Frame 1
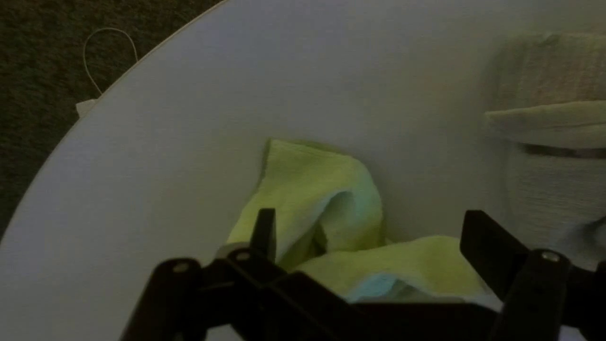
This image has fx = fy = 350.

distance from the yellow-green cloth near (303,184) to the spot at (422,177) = 9 cm
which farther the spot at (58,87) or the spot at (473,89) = the spot at (58,87)
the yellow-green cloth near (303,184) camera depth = 26 cm
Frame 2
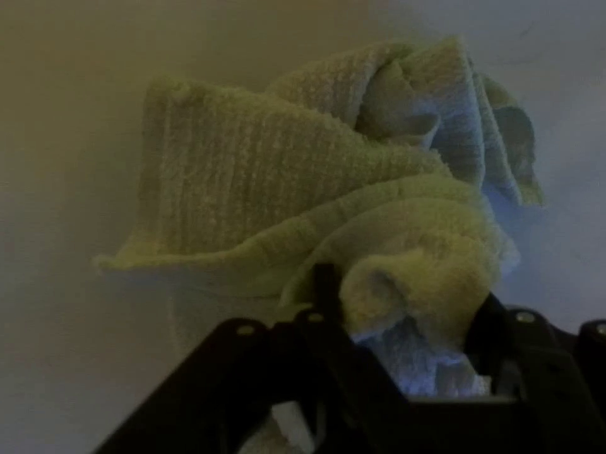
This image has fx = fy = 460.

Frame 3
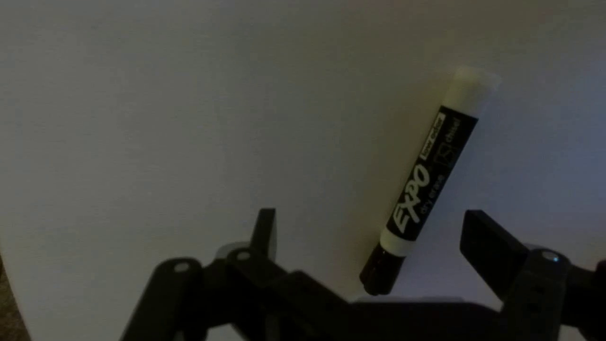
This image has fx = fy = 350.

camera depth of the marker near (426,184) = 16 cm
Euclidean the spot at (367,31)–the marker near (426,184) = 7 cm
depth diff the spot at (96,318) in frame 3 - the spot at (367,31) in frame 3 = 7 cm
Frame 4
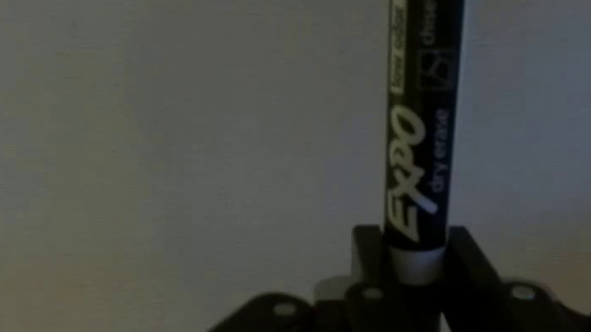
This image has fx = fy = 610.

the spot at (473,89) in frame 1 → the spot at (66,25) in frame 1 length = 131 cm
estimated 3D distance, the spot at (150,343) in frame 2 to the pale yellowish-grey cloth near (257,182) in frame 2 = 10 cm
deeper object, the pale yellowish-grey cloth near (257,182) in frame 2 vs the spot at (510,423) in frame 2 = the pale yellowish-grey cloth near (257,182) in frame 2
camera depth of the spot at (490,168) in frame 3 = 17 cm
